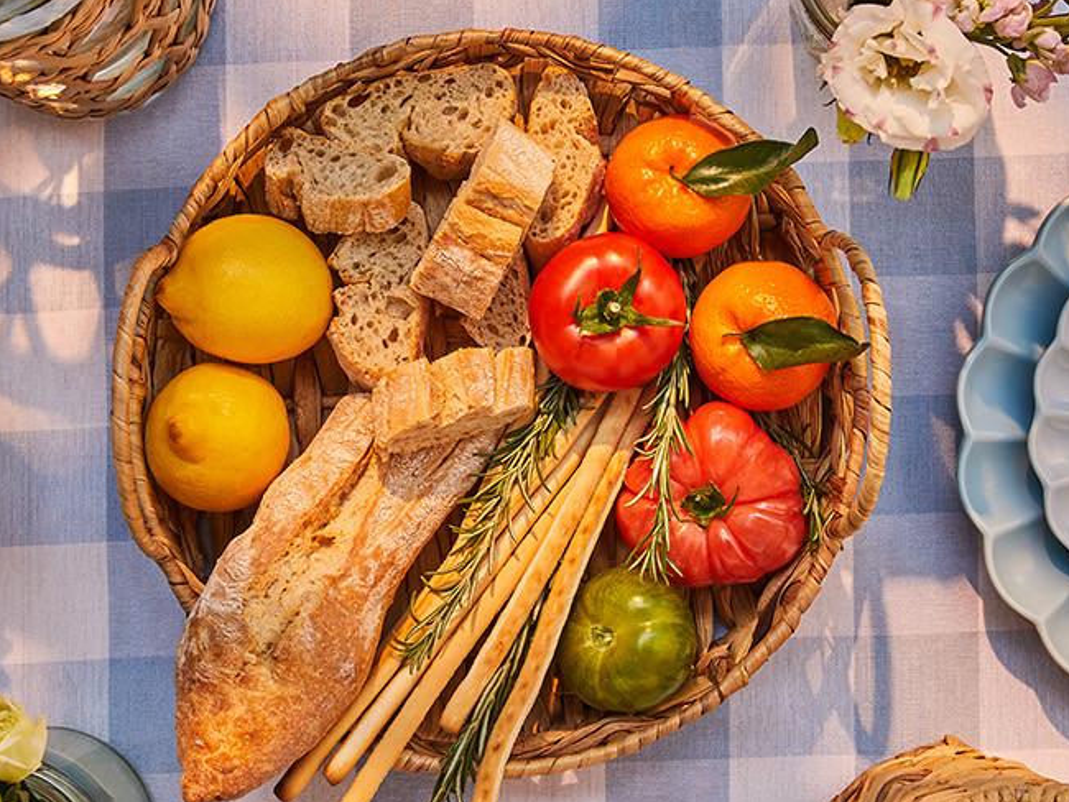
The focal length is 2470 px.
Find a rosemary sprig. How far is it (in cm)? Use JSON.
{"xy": [490, 515], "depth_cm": 99.6}
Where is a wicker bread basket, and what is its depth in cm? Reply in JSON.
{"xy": [319, 382], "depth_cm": 104.2}
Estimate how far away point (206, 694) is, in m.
0.97
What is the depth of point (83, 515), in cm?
107.9
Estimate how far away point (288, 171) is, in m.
1.00
